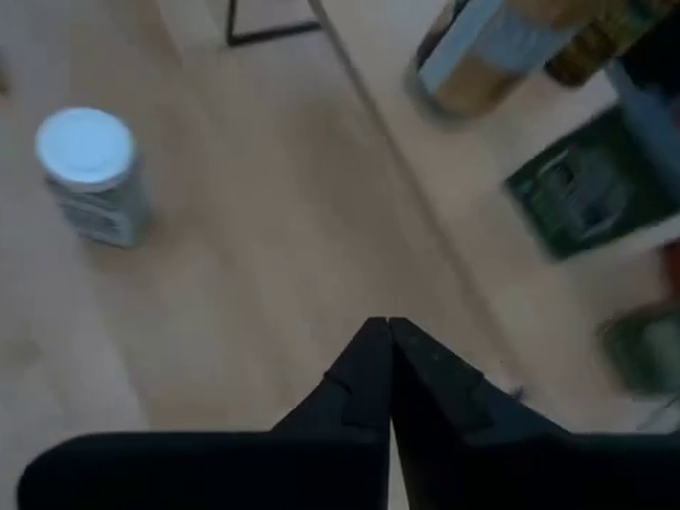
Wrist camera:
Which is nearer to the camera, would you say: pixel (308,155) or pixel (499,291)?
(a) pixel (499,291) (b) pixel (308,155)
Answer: a
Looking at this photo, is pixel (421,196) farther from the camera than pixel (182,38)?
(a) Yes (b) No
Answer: b
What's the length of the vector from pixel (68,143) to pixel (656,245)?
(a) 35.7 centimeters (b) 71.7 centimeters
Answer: a
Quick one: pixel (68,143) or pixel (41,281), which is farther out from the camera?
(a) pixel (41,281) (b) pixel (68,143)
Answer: a
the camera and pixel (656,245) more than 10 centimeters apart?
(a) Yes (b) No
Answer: a
